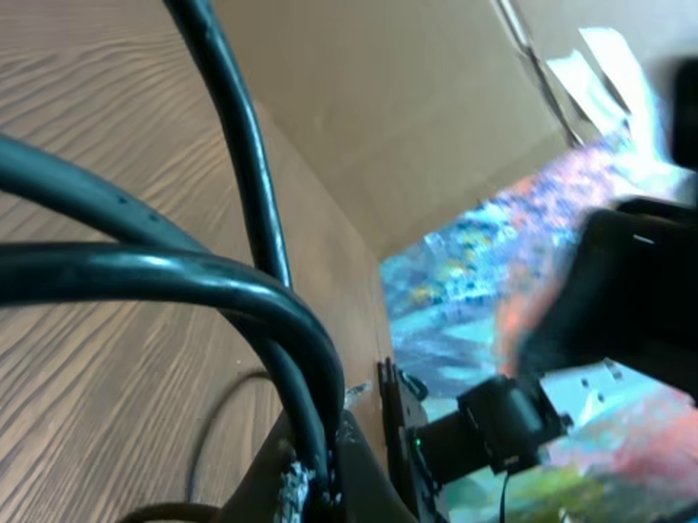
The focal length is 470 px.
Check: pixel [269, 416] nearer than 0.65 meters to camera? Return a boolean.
True

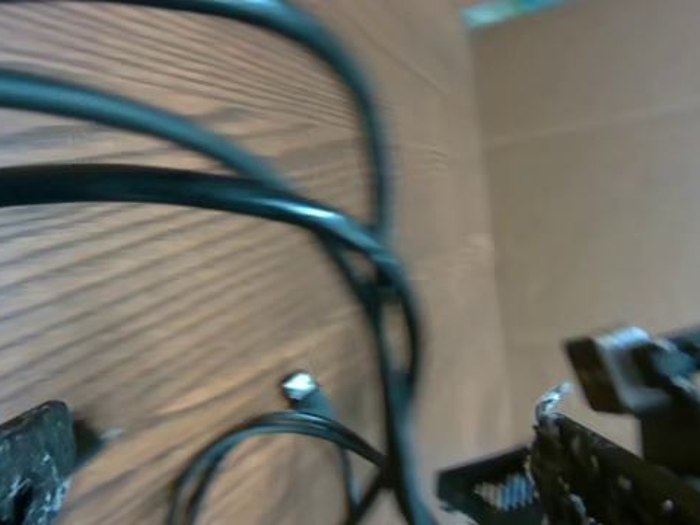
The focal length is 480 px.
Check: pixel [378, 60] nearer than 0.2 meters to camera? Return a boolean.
False

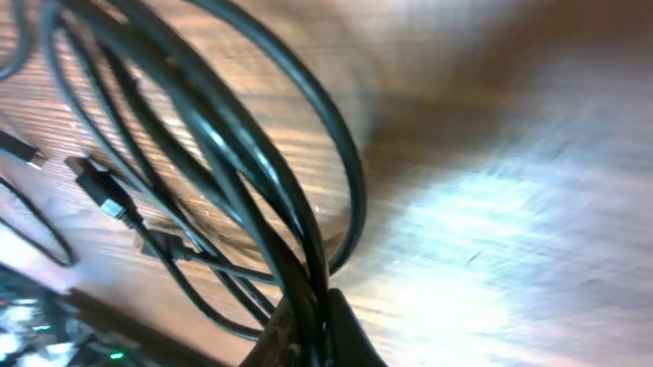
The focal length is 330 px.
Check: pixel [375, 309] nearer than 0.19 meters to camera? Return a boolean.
True

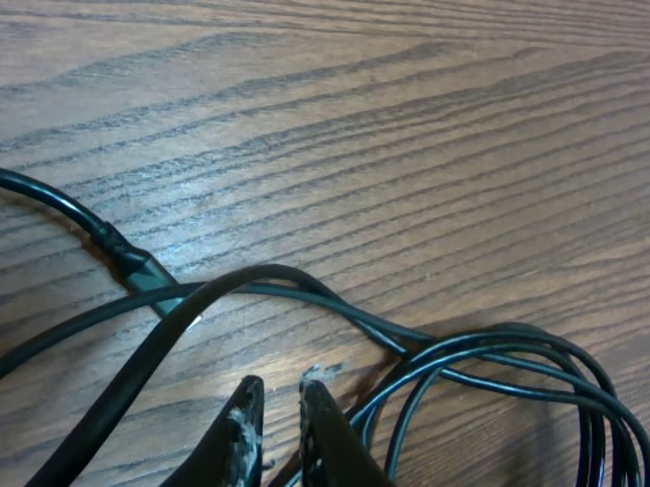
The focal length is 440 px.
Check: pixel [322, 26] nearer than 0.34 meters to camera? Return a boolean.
True

